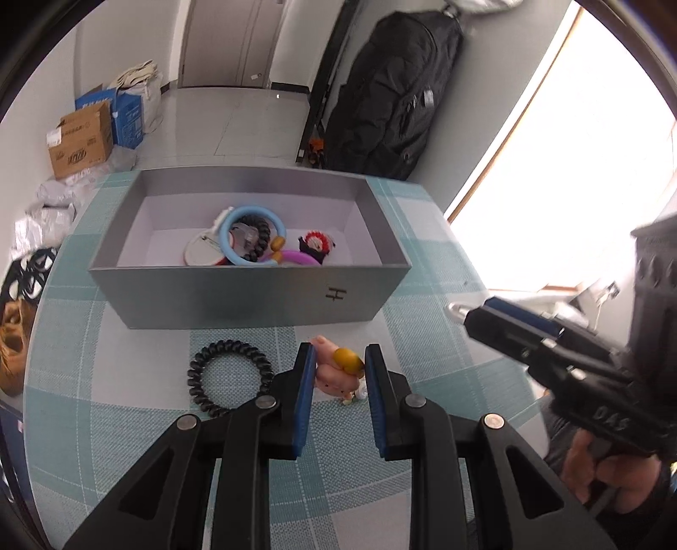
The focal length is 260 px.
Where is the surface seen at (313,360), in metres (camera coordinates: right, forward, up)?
(-0.010, 0.109, -0.031)

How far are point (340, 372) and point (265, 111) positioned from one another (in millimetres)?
1855

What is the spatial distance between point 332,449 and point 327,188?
186 mm

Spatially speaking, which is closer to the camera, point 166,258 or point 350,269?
point 350,269

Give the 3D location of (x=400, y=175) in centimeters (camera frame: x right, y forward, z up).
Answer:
(13.5, 51.0, 24.2)

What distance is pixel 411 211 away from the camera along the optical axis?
11.85 inches

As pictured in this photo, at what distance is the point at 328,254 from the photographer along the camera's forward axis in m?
0.22

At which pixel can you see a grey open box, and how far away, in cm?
(237, 292), 12.8 cm

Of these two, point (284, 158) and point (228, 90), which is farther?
point (228, 90)

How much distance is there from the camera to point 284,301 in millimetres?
145

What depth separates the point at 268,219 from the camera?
202mm

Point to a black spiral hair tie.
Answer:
(231, 375)

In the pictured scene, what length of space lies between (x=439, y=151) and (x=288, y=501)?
21.83 inches

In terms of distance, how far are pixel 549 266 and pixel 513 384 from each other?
81.1cm

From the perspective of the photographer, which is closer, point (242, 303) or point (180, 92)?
point (242, 303)

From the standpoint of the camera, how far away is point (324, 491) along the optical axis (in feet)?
0.38

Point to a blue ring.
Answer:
(229,251)

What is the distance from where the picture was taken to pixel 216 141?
3.420 feet

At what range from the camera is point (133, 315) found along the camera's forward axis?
0.12 metres

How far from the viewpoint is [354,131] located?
45.0cm

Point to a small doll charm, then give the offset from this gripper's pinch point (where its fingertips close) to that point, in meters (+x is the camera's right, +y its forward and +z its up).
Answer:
(315,246), offset (-0.017, 0.072, 0.068)
